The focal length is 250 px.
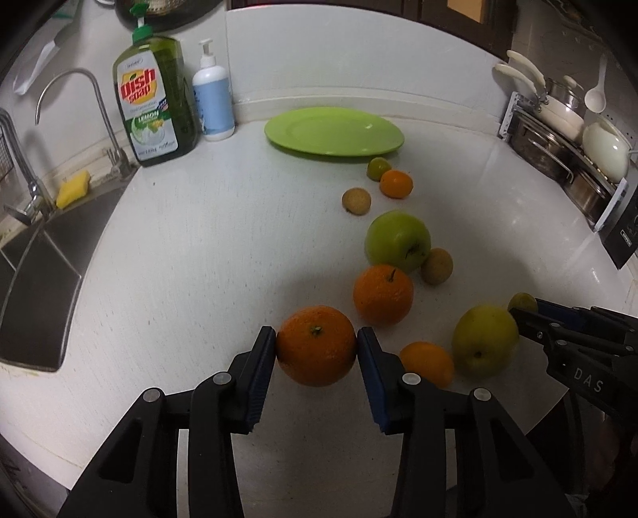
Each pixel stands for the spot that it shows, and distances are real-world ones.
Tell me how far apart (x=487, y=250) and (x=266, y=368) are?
243mm

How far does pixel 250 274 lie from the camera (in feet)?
0.627

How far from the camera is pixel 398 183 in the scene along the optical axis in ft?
0.780

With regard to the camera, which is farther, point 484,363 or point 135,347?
point 135,347

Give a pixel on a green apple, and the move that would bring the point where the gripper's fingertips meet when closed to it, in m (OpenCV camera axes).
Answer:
[398, 240], offset (0.057, -0.055, 0.030)

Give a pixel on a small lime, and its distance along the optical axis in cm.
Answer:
(378, 168), 26.1 cm

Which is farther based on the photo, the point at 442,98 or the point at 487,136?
the point at 487,136

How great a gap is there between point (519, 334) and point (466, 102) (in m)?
0.619

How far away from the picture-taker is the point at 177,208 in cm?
24.5

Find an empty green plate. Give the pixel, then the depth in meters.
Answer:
(334, 134), 0.351 meters

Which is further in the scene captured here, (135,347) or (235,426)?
(135,347)

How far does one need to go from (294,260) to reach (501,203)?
1.026 feet

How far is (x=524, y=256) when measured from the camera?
21.1cm

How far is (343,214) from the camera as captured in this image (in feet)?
0.771

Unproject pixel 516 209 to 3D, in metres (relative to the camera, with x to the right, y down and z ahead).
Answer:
(0.305, -0.093, 0.269)

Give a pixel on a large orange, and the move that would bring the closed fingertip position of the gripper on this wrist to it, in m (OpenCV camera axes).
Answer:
[316,346], offset (0.001, -0.002, -0.028)

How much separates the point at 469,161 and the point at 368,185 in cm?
24.7

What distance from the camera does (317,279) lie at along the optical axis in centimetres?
18.9

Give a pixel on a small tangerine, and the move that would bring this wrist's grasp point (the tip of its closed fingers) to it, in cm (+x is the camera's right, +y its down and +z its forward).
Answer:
[396,183], offset (8.6, -12.7, 10.8)

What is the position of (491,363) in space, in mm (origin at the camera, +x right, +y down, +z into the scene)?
(106, 56, 112)

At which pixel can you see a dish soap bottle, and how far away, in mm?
[154, 106], 238 mm

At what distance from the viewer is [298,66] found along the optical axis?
34.5cm

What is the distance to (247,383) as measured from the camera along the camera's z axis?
0.074 metres
